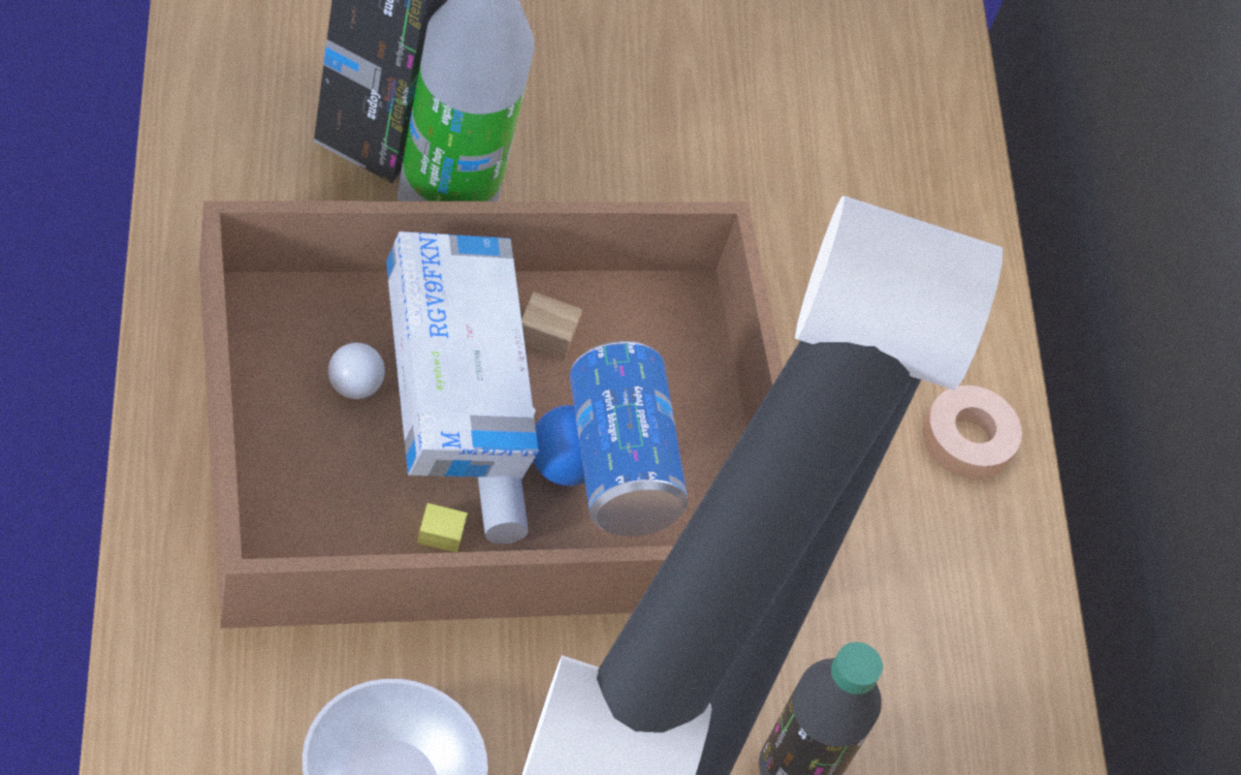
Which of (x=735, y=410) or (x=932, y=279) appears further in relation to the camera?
(x=735, y=410)

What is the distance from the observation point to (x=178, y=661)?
5.230ft

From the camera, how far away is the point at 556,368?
1776 millimetres

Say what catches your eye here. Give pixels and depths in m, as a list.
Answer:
- block [442, 527]: 1.663 m
- ball [356, 370]: 1.698 m

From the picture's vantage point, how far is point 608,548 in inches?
63.58

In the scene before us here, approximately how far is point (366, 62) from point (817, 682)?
22.35 inches

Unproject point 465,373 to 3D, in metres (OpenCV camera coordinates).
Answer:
(-0.107, -0.010, 1.670)

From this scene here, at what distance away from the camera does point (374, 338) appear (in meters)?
1.760

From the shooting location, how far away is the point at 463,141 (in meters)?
1.728

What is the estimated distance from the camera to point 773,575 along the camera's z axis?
1086 millimetres

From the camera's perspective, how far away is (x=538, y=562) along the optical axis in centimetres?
159.9

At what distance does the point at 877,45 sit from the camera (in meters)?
2.020

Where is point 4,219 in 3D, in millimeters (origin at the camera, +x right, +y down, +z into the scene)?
(-646, -176, 2542)

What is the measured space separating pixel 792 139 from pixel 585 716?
93.0 cm

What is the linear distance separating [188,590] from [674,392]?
0.389 metres

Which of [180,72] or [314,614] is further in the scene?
[180,72]

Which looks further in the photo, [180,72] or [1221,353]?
[180,72]

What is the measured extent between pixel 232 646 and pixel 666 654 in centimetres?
58.9
